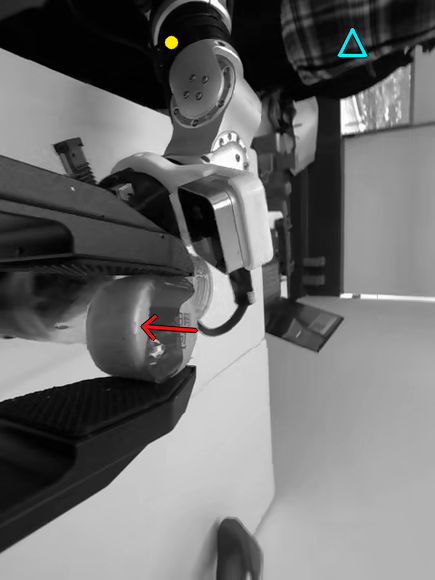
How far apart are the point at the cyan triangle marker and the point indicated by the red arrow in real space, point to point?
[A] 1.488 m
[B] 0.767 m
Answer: B
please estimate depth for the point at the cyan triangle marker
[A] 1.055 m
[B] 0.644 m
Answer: B
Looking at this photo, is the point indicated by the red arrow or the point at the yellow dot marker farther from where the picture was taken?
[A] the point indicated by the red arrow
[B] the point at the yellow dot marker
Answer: B
